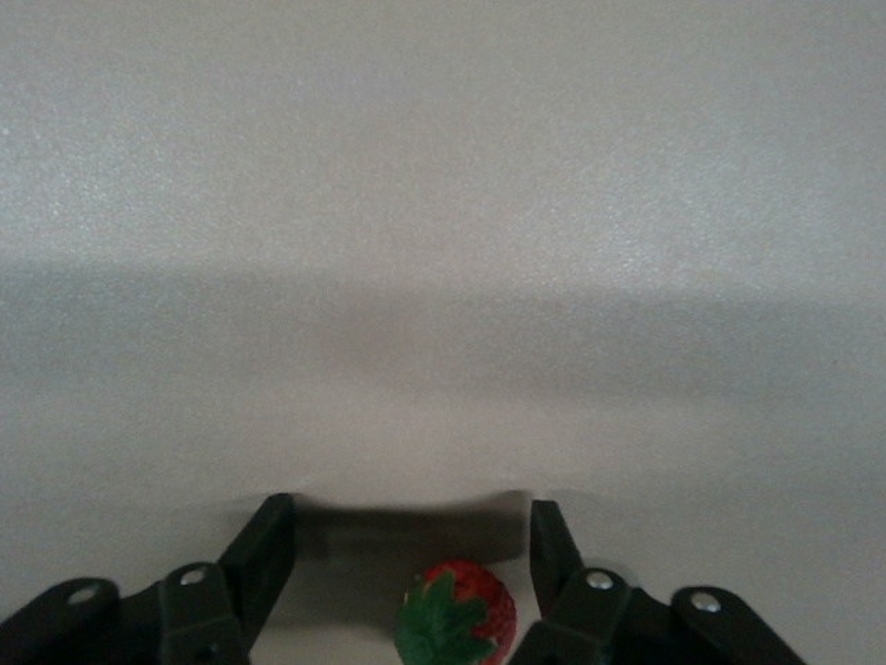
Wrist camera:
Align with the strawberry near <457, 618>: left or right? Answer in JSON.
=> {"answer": "right"}
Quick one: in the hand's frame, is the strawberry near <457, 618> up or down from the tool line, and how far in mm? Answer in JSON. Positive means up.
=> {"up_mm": -5}
